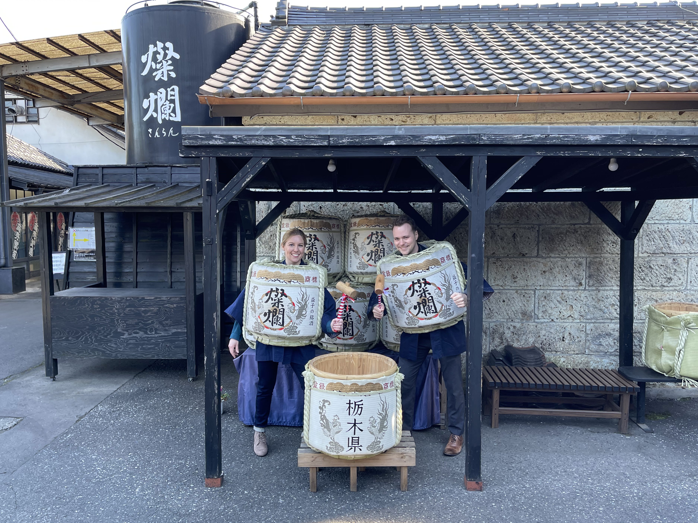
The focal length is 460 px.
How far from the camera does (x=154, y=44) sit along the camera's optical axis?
6.73 meters

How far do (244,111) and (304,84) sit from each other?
0.65 metres

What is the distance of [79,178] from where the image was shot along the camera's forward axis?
7.64 metres

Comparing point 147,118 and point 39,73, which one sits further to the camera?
point 39,73

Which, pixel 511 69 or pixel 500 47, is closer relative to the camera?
pixel 511 69

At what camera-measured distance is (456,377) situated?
3.94 m

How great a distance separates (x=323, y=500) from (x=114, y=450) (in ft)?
6.57

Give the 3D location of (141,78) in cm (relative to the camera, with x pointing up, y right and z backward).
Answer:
(277, -315, -687)

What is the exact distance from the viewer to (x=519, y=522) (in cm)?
307

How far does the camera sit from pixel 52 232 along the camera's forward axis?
19.4 ft

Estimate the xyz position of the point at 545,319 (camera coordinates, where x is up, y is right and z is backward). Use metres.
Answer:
(-0.69, 2.35, -5.54)

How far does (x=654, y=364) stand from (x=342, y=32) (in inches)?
221

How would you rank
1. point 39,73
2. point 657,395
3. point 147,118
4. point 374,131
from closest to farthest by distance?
point 374,131, point 657,395, point 147,118, point 39,73

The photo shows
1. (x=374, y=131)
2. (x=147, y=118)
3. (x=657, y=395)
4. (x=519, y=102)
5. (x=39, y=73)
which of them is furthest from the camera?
(x=39, y=73)

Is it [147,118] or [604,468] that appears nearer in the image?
[604,468]

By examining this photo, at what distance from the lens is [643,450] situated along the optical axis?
4094mm

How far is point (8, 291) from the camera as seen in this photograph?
11.6 m

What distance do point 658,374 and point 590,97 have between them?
8.88ft

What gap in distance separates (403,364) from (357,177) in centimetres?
202

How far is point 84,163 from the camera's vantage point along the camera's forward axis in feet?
60.6

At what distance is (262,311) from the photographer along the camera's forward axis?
3.70 meters

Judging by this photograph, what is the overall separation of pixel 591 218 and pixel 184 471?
5054mm

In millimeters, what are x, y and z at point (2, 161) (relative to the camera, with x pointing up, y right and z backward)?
(2374, -8176, -10650)
